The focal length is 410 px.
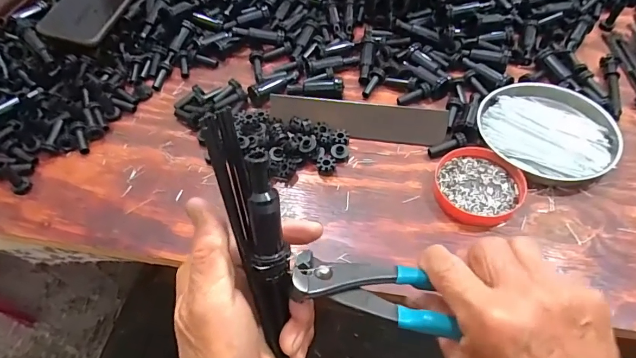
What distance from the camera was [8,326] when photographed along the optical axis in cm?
77.6

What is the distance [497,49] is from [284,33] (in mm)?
268

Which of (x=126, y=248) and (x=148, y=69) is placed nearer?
(x=126, y=248)

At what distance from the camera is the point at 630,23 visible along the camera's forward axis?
529mm

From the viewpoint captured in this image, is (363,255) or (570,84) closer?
(363,255)

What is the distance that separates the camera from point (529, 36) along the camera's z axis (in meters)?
0.521

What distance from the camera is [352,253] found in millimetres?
364

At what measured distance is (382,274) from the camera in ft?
0.810

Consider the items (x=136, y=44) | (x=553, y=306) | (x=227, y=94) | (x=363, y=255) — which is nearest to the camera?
(x=553, y=306)

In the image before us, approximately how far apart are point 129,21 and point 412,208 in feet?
1.446

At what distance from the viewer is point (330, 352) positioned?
102.7 cm

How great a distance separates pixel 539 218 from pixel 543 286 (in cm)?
19.4

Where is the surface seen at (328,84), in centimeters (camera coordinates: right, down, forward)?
(1.2, -10.9, 47.7)

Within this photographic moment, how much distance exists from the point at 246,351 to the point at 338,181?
0.725ft

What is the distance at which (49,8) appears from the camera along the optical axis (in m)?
0.543

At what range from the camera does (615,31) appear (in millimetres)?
535

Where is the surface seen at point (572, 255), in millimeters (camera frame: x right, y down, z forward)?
(218, 66, 352)

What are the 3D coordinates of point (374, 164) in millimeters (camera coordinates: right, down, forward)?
(58, -15, 424)

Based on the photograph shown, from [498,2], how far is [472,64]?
0.123 meters

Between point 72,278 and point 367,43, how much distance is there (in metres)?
0.851

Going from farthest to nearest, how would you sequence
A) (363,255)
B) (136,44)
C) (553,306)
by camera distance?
(136,44) > (363,255) > (553,306)

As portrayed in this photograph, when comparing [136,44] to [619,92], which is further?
[136,44]

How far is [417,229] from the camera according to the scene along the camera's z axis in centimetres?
37.1
